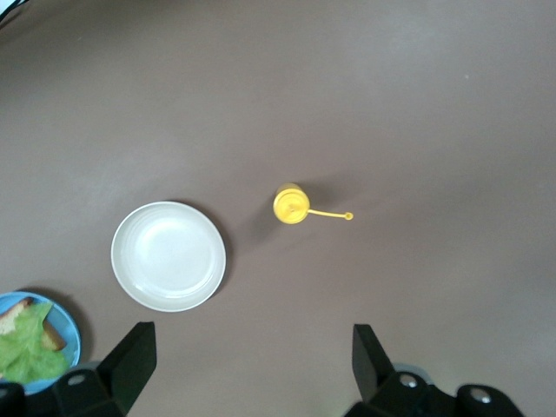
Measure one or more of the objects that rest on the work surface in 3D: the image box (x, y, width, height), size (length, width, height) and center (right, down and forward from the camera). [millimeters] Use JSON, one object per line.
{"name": "yellow squeeze bottle", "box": [274, 183, 80, 41], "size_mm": [137, 47, 149], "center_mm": [63, -5, 516]}
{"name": "white plate", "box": [111, 202, 115, 110], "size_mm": [193, 192, 22], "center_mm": [-190, 85, 595]}

